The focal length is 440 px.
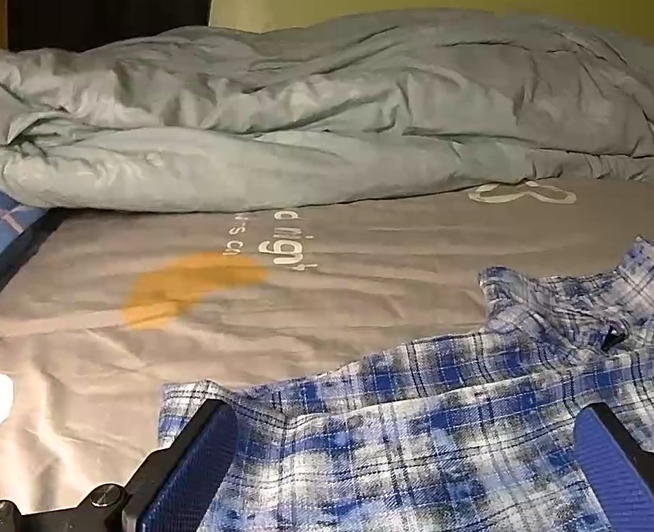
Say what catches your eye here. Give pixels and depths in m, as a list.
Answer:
- crumpled grey-green duvet [297,122]: 0.539 m
- grey bedsheet [333,263]: 0.403 m
- blue plaid shirt [475,518]: 0.161 m

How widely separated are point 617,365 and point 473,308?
131mm

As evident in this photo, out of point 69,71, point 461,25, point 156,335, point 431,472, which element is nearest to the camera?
point 431,472

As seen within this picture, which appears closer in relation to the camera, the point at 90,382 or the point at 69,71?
the point at 90,382

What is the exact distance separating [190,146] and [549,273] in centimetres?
41.6

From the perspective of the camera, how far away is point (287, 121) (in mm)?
537

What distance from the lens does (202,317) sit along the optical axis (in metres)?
0.33

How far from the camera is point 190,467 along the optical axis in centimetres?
8.7

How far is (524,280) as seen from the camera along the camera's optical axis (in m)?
0.33

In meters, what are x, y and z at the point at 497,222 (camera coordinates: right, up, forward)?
(0.196, 0.051, 0.474)

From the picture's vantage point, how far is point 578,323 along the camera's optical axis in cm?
29.3

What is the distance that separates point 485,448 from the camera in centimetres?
20.0

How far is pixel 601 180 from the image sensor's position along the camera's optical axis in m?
0.59

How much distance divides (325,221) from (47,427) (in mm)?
353

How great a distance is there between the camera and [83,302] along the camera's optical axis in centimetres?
35.7

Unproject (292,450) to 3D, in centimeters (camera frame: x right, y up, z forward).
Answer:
(-2.0, -9.3, 20.8)

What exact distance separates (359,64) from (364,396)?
584 millimetres

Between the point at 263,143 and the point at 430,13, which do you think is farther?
the point at 430,13
